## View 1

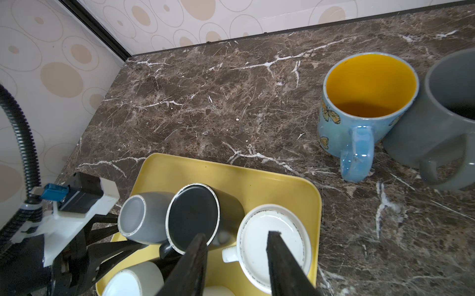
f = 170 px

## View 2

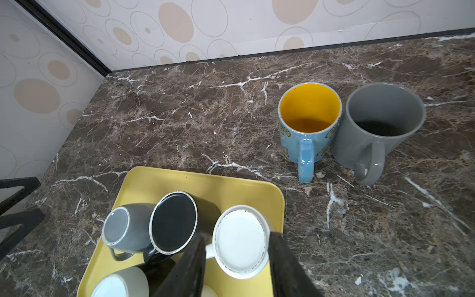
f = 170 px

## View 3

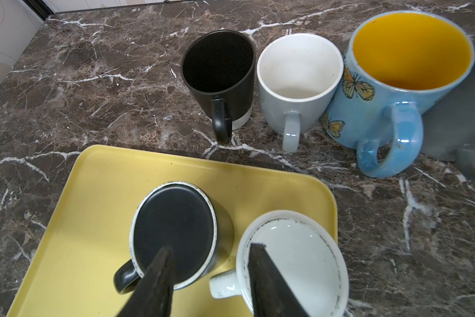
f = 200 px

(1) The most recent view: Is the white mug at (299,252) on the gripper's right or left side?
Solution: Aligning the TCP with the white mug at (299,252) requires a shift to the right.
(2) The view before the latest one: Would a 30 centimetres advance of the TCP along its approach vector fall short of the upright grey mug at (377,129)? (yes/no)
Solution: No
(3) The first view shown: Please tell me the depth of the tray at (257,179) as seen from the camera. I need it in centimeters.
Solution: Looking through the camera, the tray at (257,179) is about 29.4 centimetres away.
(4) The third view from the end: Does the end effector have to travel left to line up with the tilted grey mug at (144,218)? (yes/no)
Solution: Yes
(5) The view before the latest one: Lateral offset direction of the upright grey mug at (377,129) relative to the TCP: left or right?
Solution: The upright grey mug at (377,129) lies to the gripper's right.
